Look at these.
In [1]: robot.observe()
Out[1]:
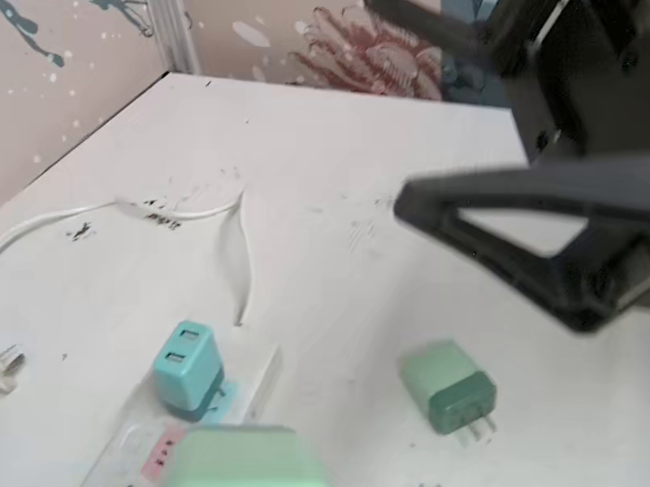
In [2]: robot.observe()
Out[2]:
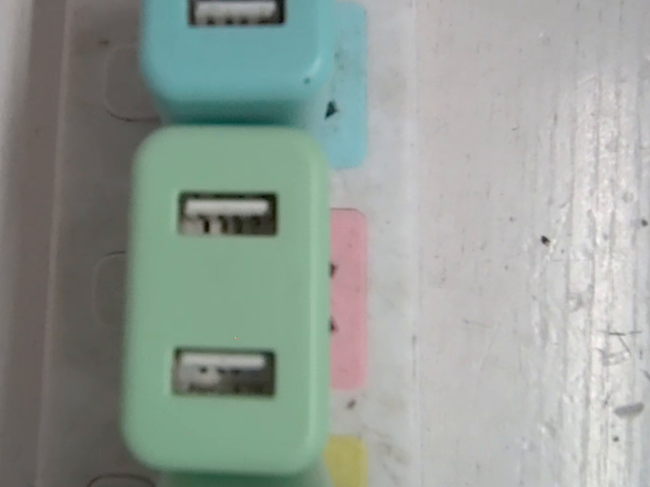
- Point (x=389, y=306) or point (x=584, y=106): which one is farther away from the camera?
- point (x=584, y=106)
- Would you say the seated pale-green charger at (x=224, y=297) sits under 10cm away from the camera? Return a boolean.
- true
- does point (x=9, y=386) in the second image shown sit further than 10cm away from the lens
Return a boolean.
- true
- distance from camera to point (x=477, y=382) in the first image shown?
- 37.1cm
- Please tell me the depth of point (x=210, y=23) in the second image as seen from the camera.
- 6.9cm
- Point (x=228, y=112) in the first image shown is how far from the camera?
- 71.3cm
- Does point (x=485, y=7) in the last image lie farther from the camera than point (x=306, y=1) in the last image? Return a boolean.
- true
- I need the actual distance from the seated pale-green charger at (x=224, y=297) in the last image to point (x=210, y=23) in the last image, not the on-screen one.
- 3.3cm
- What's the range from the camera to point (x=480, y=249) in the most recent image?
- 14.8cm
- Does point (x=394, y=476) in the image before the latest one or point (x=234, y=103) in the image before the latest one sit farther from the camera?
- point (x=234, y=103) in the image before the latest one
